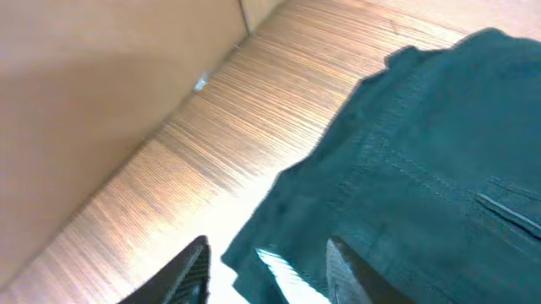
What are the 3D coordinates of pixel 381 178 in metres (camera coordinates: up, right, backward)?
(-0.016, 0.067, -0.167)

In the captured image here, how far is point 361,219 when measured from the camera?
0.154 metres

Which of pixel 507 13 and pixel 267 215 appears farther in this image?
pixel 507 13

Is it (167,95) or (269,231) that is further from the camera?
(167,95)

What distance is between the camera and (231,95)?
1.008ft

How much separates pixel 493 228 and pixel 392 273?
6.0 cm

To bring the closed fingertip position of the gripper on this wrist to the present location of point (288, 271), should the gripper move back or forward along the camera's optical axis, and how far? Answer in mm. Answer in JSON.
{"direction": "forward", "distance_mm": 44}

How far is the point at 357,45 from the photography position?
30.4 centimetres

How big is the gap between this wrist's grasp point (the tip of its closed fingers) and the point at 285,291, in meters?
0.062

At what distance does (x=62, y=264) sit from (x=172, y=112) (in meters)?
0.182

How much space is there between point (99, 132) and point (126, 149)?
37mm

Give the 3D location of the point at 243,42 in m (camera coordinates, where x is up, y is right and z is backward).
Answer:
(0.136, -0.035, -0.339)

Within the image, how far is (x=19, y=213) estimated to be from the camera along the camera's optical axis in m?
0.235

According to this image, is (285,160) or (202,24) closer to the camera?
(285,160)

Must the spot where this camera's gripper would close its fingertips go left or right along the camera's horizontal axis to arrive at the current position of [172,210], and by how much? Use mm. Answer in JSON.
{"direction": "left", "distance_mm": 92}

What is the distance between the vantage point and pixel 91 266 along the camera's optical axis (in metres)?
0.249

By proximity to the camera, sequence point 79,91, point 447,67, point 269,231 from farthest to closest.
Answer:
1. point 79,91
2. point 447,67
3. point 269,231

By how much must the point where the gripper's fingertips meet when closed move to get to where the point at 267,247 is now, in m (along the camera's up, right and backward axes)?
(-0.016, -0.001, -0.049)

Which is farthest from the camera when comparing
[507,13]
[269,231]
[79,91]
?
[507,13]

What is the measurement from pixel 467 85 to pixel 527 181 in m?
0.069

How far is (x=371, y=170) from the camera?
0.560 ft

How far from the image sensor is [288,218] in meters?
0.154

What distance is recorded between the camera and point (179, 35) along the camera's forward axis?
0.899ft

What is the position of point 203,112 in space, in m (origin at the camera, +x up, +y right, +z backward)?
(0.044, -0.075, -0.304)

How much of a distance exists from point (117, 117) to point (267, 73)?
0.162 metres

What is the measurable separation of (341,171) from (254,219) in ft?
0.203

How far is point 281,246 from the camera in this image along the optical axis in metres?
0.144
